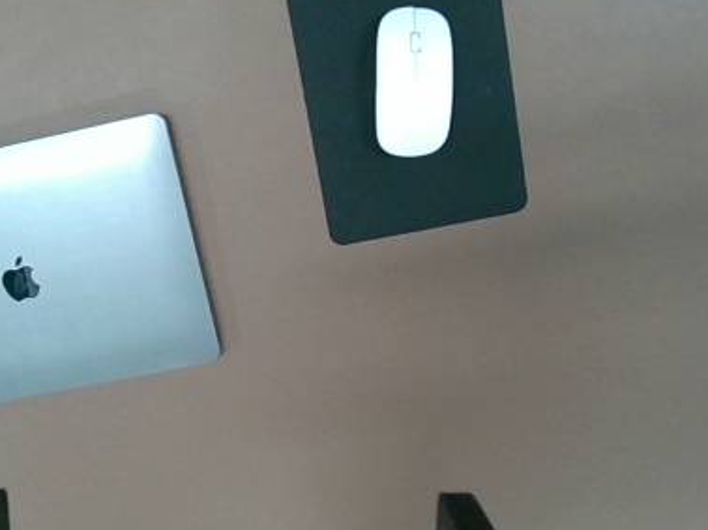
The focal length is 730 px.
If I put my fingers on the left side of the mouse, from the camera's view, are they between the mouse and the silver laptop?
yes
In standard image coordinates, is the x value of the silver laptop less than half the image width?
yes
When grasped by the same hand, would the mouse stick out less far from the fingers than the silver laptop?
yes
When resizing the outline of the mouse to match the silver laptop, would a scale factor above 1 be an error?
no
